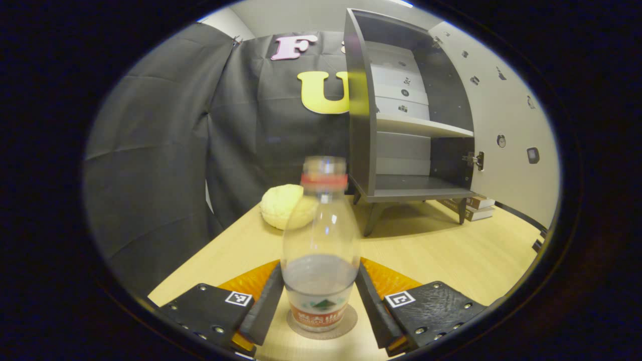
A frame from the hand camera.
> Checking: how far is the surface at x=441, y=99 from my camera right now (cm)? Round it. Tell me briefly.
It's about 39 cm away.
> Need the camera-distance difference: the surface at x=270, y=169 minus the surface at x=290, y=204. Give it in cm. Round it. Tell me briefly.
About 31 cm further away.
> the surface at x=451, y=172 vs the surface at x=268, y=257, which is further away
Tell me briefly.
The surface at x=451, y=172 lies farther out.
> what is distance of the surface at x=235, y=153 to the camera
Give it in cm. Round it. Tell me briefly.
The depth is 69 cm.
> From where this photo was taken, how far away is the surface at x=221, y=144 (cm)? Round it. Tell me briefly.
67 cm, roughly.
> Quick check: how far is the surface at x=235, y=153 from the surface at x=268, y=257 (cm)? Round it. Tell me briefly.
60 cm or so.
